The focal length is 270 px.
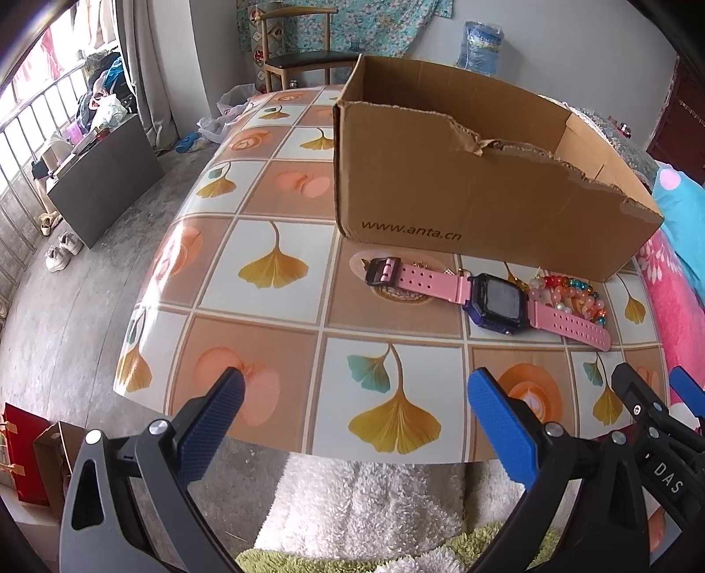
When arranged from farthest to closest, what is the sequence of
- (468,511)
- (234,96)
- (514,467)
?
(234,96)
(468,511)
(514,467)

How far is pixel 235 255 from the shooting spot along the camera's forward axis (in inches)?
8.26

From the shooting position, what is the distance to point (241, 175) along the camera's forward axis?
267 mm

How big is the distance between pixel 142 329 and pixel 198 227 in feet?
0.363

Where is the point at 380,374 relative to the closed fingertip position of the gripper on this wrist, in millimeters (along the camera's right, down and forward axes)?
(17, 14, 35)

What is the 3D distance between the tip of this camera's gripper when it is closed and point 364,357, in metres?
0.042

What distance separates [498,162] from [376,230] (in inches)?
4.15

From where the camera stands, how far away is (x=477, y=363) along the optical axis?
0.170 meters

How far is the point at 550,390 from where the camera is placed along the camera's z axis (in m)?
0.157

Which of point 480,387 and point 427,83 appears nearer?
point 480,387

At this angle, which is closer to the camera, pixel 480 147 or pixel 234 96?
pixel 480 147

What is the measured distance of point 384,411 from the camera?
0.153 metres

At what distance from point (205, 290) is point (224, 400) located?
13.2 cm

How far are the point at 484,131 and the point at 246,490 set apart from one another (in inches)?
32.56

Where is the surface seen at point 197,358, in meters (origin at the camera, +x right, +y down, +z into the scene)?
(-0.109, 0.043, 0.164)

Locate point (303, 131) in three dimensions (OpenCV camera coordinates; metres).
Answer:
(-0.070, -0.233, 0.326)

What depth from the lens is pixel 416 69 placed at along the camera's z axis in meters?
0.240

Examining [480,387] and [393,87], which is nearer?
[480,387]

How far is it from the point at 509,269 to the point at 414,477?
187mm

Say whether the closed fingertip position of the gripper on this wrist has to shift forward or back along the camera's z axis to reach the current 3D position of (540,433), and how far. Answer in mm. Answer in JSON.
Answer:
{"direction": "back", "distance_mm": 69}

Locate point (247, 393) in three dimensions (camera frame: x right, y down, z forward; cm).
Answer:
(-6.7, 6.1, 15.5)

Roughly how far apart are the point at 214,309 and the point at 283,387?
8.1 centimetres

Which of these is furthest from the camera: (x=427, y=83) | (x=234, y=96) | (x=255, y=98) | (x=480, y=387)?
(x=234, y=96)

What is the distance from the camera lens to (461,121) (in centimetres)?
29.0

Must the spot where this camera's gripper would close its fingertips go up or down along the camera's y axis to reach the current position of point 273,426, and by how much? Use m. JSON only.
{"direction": "down", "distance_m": 0.044}

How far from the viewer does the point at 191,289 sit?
7.53 inches

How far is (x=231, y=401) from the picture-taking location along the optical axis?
94 millimetres
